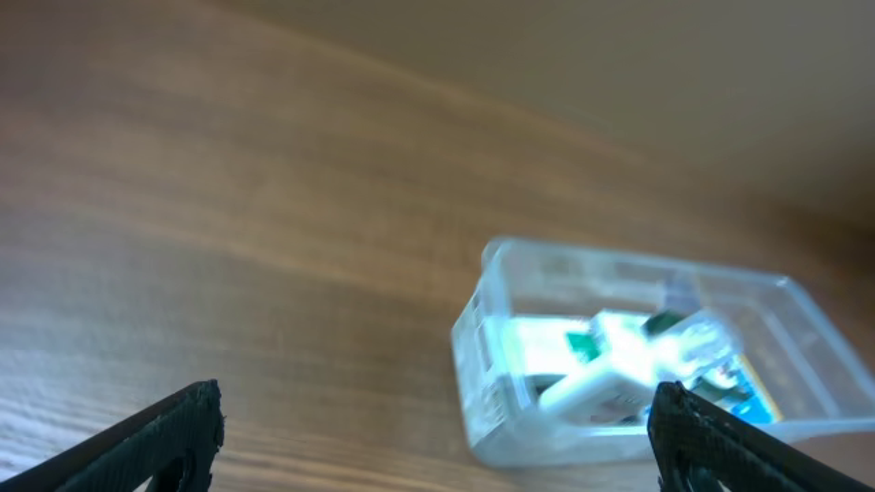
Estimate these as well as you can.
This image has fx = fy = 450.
Estimate the left/right move needed to align the gripper with the box at (795, 384). I need it in centimetres.
30.9 centimeters to the right
What's the z-distance of the box at (795, 384) from the camera in centimetres?
38.0 centimeters
